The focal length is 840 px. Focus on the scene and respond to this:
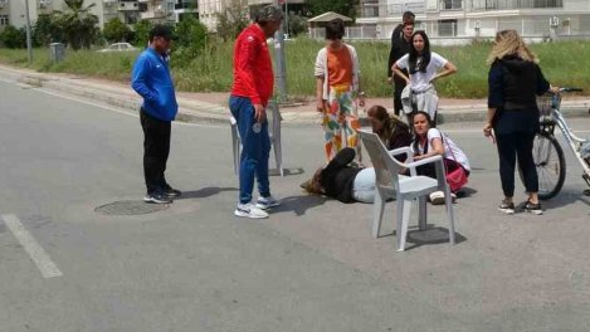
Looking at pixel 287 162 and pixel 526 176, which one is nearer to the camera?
pixel 526 176

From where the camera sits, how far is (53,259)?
21.6ft

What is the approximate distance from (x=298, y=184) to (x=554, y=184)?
9.40 ft

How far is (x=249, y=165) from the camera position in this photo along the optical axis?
7680mm

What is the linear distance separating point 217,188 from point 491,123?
11.1 feet

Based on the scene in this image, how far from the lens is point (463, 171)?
8250 millimetres

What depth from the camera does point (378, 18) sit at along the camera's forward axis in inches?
2475

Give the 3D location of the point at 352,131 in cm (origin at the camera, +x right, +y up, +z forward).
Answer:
(63, 38, 912)

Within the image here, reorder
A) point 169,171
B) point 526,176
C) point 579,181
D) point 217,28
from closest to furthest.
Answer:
1. point 526,176
2. point 579,181
3. point 169,171
4. point 217,28

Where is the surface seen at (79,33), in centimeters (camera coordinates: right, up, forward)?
(-1934, 1196, 7539)

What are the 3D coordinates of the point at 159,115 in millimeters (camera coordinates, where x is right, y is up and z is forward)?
(-1371, 517, 8482)

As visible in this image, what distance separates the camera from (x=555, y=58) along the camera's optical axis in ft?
76.6

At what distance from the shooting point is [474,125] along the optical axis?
1494 centimetres

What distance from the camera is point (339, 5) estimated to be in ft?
223

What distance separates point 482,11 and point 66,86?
30942 mm

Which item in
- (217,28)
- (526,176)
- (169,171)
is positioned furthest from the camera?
(217,28)

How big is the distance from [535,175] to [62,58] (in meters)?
38.3

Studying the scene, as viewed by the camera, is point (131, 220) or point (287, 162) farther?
point (287, 162)

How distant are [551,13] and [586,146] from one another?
45.1 metres

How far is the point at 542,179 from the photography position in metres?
8.10

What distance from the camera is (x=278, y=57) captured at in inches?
689

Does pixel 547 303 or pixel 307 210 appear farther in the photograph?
pixel 307 210

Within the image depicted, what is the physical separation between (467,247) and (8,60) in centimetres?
5542
